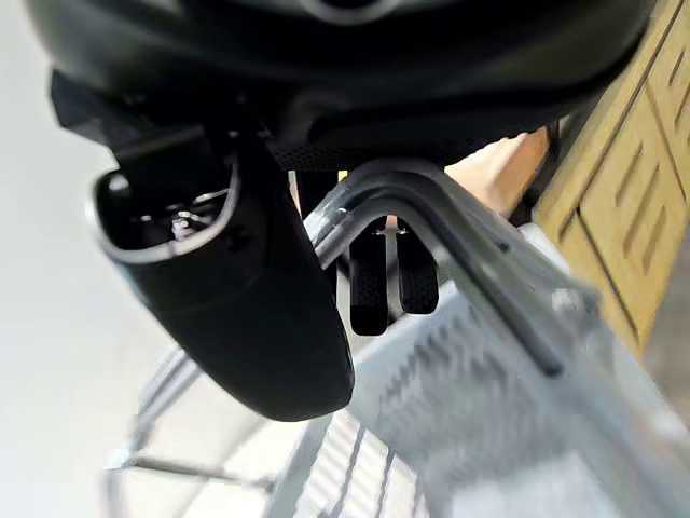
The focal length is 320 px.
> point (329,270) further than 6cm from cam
Yes
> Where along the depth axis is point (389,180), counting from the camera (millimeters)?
76
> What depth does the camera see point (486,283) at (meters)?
0.074
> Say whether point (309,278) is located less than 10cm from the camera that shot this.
Yes
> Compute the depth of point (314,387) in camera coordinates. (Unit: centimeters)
8.4
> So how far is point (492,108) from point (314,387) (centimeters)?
7.5
